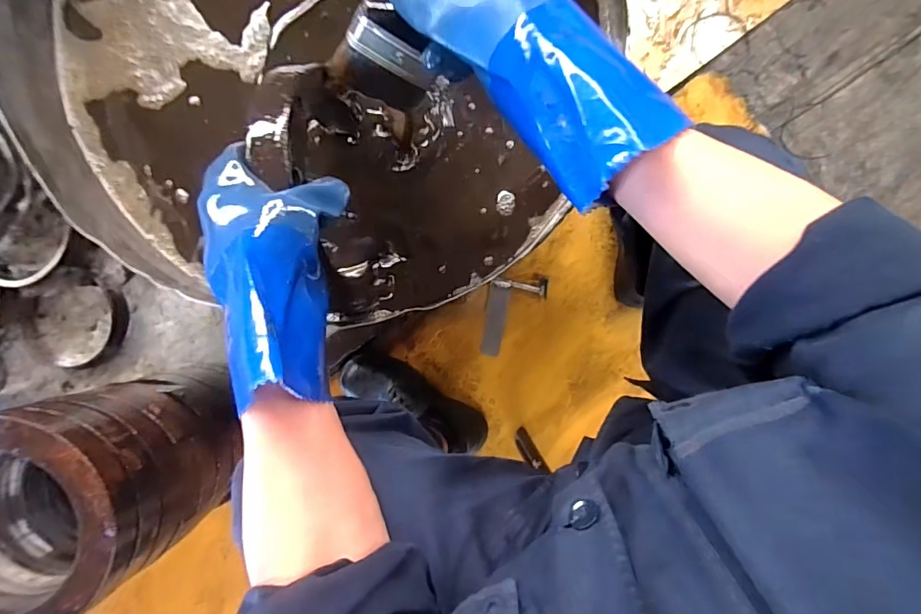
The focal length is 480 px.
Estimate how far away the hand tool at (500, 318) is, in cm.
83.9
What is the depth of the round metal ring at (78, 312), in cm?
80.2
